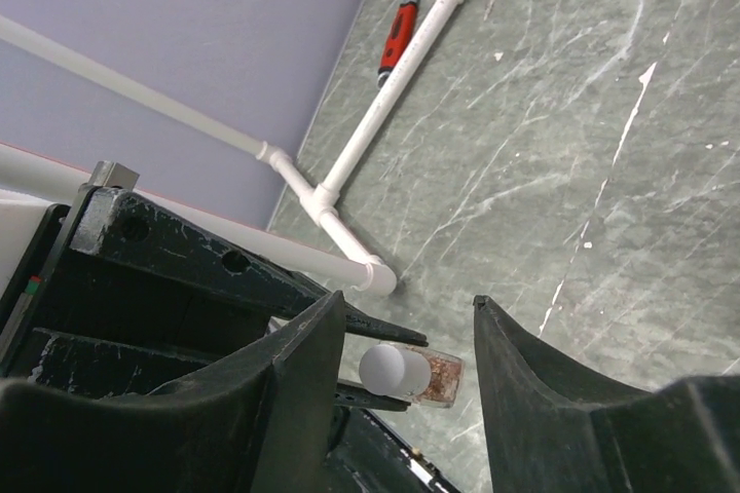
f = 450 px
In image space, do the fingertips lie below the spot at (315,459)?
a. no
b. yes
a.
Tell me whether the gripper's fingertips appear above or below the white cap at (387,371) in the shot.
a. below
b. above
b.
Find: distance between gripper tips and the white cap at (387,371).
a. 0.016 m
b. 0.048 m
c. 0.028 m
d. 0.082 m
c.
